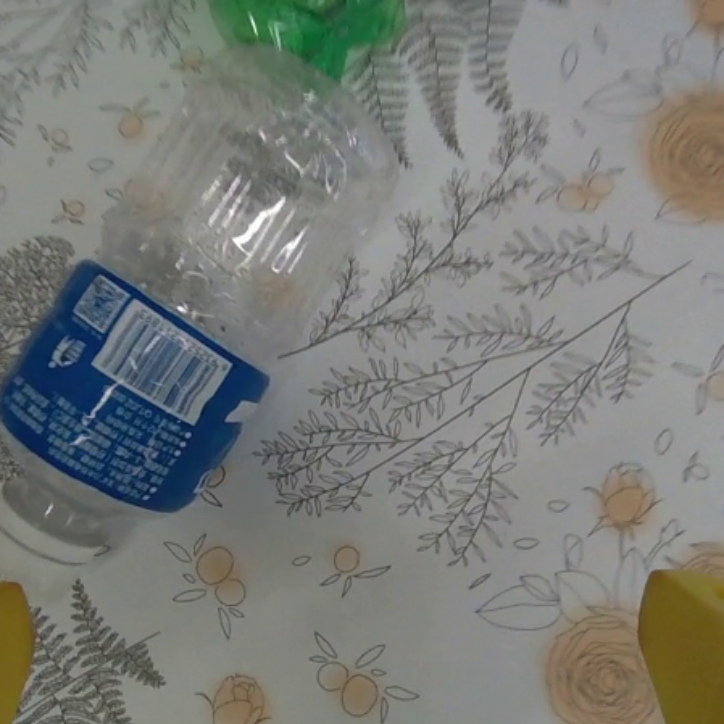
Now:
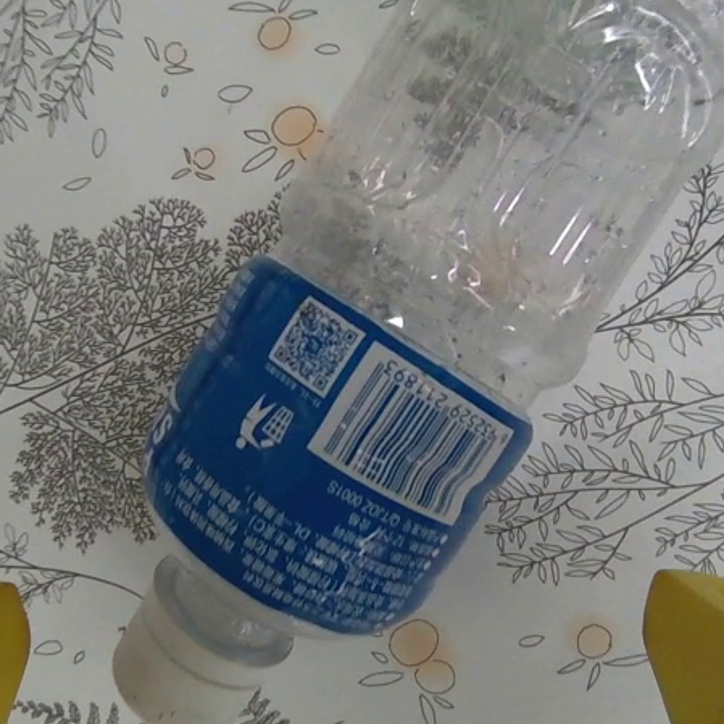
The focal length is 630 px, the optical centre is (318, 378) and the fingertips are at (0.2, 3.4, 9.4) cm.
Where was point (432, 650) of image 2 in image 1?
[228, 571]
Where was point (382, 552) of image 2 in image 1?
[141, 436]
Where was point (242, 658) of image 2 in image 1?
[65, 538]
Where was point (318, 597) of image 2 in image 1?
[97, 465]
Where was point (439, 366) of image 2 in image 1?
[174, 315]
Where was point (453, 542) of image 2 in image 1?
[202, 445]
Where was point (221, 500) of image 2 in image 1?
[37, 401]
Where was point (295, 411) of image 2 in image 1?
[86, 343]
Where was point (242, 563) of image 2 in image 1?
[47, 441]
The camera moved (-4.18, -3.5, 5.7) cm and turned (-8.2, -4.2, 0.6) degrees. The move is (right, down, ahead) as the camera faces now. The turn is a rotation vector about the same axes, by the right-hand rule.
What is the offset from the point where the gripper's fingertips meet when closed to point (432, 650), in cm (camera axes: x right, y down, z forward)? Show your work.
Same point in image 1: (228, 571)
Lens distortion: small
With the camera's turn undone = (228, 571) rotated by (8.2, 4.2, -0.6) degrees = (278, 475)
Disparity in y = 475 − 650 = -175 px
Pixels from centre = 475 − 378 = 97 px
Depth = (focal length × move down − pixels from centre × move ahead) ÷ disparity = (630 × (-3.5) − 97 × 5.7) ÷ (-175) = (-2205 − 552.9) ÷ (-175) = -2757.9 ÷ (-175) = 15.8 cm
Right of the camera = (x − centre x) × depth ÷ focal length = (432 − 318) × 15.8 ÷ 630 = 2.9 cm
Down from the camera = (y − centre y) × depth ÷ focal length = (650 − 378) × 15.8 ÷ 630 = 6.8 cm
Offset = (right, down, depth) − fingertips = (2.9, 6.8, 15.8) − (0.2, 3.4, 9.4) = (2.7, 3.4, 6.4) cm
Between the fingers? no
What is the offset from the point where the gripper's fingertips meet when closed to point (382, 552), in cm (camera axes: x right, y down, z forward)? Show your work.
Same point in image 1: (141, 436)
Lens distortion: small
With the camera's turn undone = (141, 436) rotated by (8.2, 4.2, -0.6) degrees = (191, 347)
Disparity in y = 347 − 552 = -205 px
Pixels from centre = 347 − 378 = -31 px
Depth = (focal length × move down − pixels from centre × move ahead) ÷ disparity = (630 × (-3.5) − (-31) × 5.7) ÷ (-205) = (-2205 − (-176.7)) ÷ (-205) = -2028.3 ÷ (-205) = 9.9 cm
Right of the camera = (x − centre x) × depth ÷ focal length = (382 − 318) × 9.9 ÷ 630 = 1.0 cm
Down from the camera = (y − centre y) × depth ÷ focal length = (552 − 378) × 9.9 ÷ 630 = 2.7 cm
Offset = (right, down, depth) − fingertips = (1.0, 2.7, 9.9) − (0.2, 3.4, 9.4) = (0.8, -0.7, 0.5) cm
Between the fingers? maybe
